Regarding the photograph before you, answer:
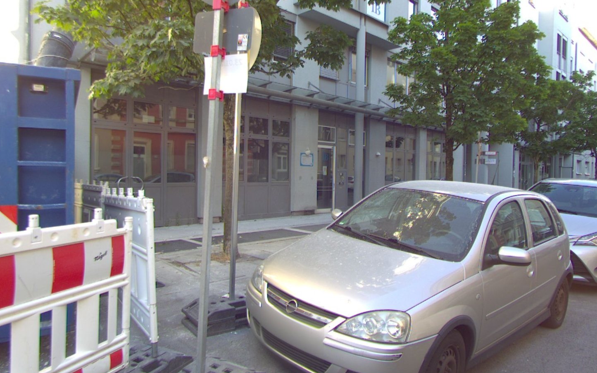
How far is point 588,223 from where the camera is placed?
593 centimetres

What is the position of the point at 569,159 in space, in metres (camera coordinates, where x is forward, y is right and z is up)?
(39.28, 25.15, 2.43)

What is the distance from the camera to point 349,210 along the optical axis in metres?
4.07

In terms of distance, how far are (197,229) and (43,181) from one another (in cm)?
666

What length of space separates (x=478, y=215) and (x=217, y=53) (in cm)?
239

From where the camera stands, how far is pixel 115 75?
5.16 m

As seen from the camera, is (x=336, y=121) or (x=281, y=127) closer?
(x=281, y=127)

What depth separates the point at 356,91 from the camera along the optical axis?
1426 centimetres

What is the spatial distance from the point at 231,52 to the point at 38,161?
170 cm

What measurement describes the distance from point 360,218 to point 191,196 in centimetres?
745

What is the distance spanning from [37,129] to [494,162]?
29.9 meters

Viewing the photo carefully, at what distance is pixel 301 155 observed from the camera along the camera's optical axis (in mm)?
13123

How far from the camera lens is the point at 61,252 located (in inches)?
257

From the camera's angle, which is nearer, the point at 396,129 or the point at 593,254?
the point at 593,254

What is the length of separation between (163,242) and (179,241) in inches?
12.2

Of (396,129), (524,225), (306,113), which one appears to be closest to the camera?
(524,225)

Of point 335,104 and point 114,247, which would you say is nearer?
point 114,247

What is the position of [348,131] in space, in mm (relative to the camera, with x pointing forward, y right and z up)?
(15047, 1809, 1954)

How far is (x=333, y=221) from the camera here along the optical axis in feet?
13.0

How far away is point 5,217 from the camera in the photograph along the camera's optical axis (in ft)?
9.05

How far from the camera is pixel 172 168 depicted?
10.1 m

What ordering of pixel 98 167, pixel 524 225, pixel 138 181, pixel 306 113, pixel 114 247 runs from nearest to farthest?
pixel 524 225 < pixel 114 247 < pixel 98 167 < pixel 138 181 < pixel 306 113

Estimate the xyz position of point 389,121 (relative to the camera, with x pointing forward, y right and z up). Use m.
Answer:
(16.91, 3.70, 2.57)
